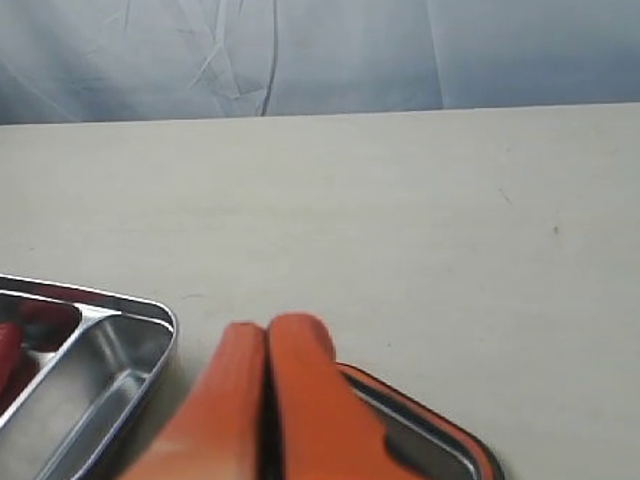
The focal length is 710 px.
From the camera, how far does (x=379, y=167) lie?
2.166 feet

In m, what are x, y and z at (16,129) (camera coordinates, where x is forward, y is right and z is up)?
(0.913, -0.403, 0.147)

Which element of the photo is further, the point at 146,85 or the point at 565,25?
the point at 146,85

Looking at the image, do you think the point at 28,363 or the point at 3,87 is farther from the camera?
the point at 3,87

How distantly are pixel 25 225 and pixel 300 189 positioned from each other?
28.6cm

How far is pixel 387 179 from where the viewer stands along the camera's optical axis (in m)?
0.643

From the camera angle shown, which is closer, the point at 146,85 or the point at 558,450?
the point at 558,450

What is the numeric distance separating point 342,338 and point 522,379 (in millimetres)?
119

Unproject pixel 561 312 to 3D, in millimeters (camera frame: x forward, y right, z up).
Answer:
(478, 154, -45)

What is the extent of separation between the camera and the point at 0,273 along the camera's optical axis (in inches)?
25.38

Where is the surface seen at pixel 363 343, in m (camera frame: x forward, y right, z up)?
(0.489, 0.029, -0.069)

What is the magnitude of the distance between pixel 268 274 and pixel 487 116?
28.0 centimetres

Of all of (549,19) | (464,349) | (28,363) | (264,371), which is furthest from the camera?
(549,19)

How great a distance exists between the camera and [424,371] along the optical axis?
1.513 ft

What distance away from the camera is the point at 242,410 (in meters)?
0.089

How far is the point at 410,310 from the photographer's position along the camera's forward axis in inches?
19.87

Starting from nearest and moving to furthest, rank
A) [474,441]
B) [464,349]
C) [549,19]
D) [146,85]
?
[474,441] → [464,349] → [549,19] → [146,85]

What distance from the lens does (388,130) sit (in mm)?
713

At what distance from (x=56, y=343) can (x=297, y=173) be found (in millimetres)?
272

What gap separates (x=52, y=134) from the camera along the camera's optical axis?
87.6 centimetres

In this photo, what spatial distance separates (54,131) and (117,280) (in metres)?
0.371

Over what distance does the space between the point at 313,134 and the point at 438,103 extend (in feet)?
0.489

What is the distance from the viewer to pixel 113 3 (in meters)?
0.794
